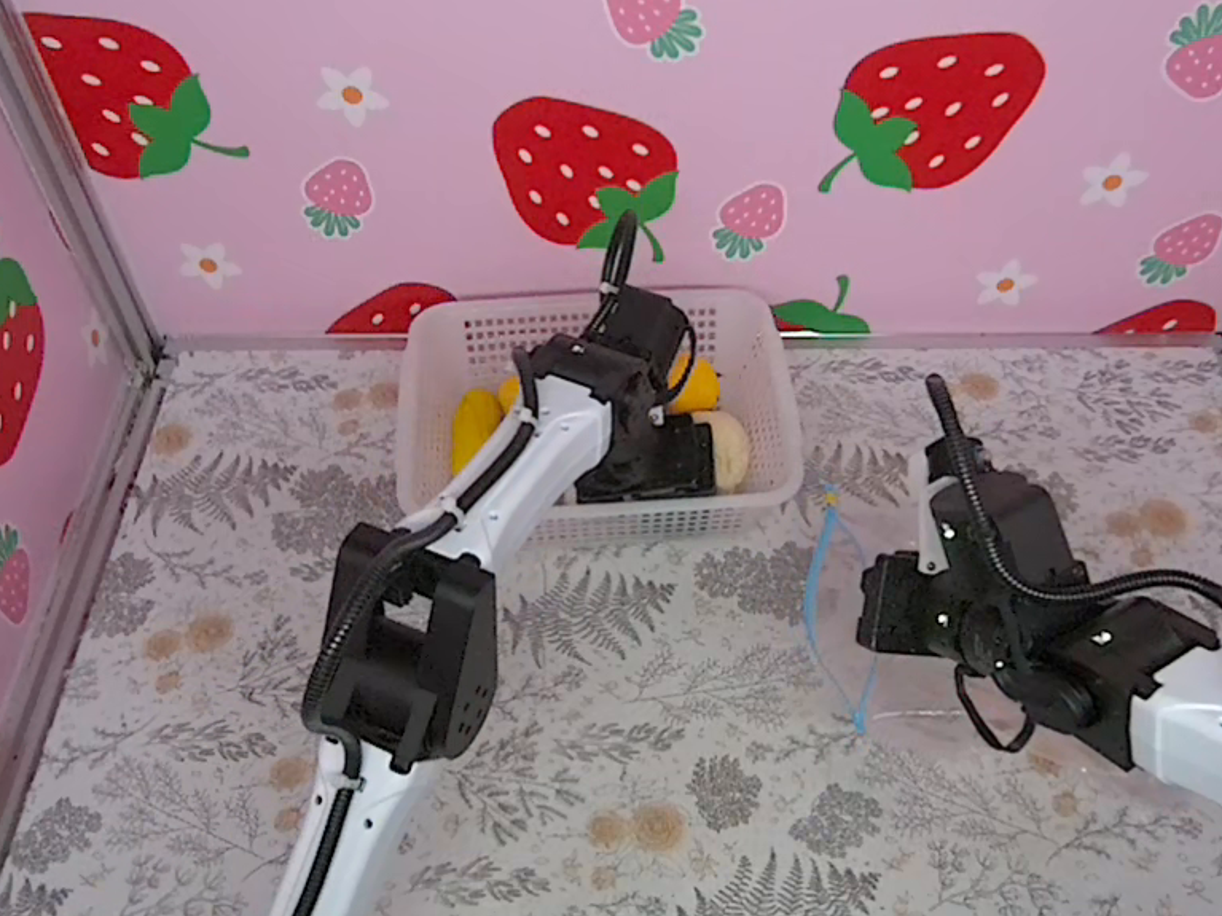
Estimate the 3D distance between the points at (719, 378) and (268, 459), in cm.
45.2
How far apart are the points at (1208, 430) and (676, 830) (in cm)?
68.5
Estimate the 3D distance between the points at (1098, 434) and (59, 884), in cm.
100.6
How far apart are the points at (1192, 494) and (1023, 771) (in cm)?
36.3
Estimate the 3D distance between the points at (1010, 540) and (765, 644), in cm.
40.8
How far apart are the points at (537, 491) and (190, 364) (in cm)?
65.9
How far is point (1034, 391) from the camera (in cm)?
120.7
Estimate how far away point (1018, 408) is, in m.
1.19
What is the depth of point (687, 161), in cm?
111.6
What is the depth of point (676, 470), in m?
0.97
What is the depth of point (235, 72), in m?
1.04
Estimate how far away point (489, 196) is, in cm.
113.8
